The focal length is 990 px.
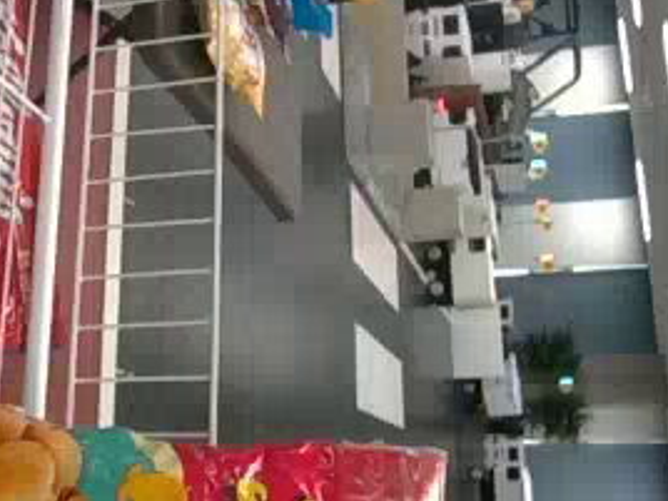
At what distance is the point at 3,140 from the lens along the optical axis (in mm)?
494

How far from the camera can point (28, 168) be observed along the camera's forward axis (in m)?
0.515

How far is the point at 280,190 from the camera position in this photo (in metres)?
1.727

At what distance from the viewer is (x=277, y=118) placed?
1663 mm

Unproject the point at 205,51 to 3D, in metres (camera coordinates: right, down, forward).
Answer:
(-0.172, -0.268, 1.297)

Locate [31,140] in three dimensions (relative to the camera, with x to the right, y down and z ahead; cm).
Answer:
(-16.5, -6.0, 51.7)

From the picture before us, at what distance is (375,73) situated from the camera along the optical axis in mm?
6492

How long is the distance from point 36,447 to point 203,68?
38.23 inches

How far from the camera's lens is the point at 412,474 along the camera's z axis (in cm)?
44.8

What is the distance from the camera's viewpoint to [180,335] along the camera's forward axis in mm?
3229

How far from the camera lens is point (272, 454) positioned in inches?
16.49

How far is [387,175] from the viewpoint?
6721 mm

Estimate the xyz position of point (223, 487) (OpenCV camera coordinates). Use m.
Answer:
(-0.046, 0.096, 0.402)
